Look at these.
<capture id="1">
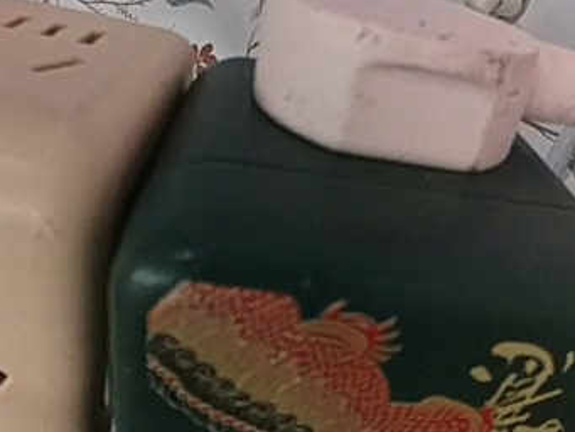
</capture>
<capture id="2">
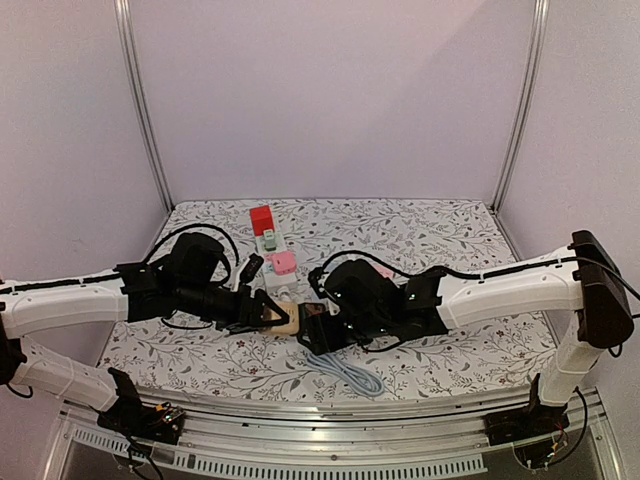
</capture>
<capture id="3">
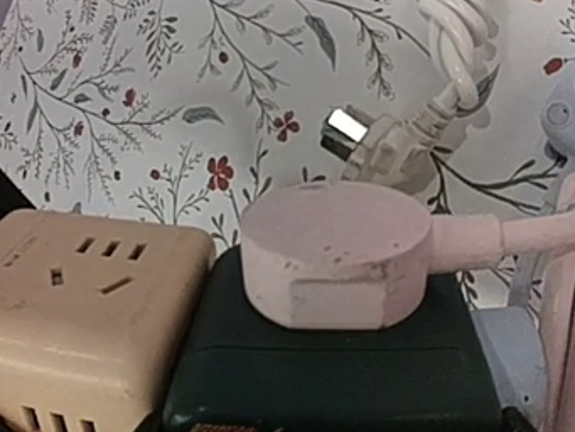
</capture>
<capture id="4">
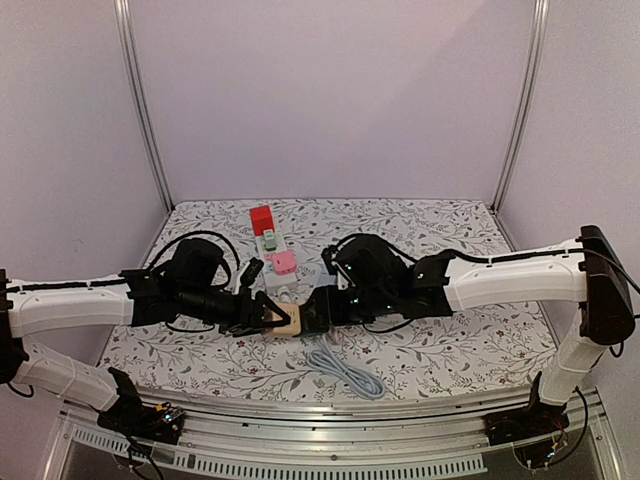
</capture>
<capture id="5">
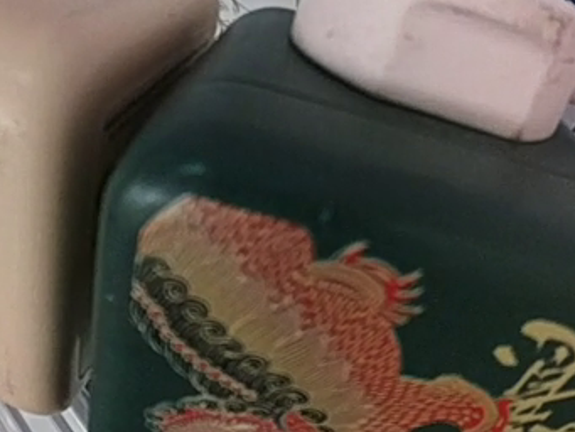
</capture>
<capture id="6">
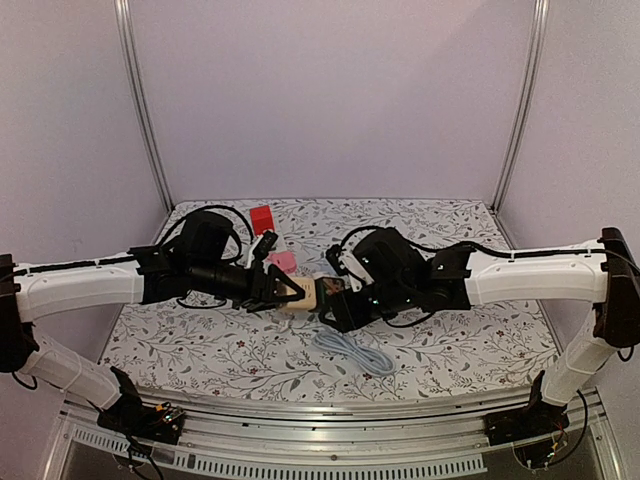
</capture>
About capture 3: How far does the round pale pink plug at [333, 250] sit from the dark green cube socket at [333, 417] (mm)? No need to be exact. 29 millimeters
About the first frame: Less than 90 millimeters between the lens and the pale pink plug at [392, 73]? yes
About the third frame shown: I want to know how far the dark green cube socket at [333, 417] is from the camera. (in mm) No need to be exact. 84 millimeters
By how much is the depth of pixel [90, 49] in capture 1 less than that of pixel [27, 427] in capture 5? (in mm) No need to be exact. 234 millimeters
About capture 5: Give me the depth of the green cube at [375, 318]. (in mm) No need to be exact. 45 millimeters
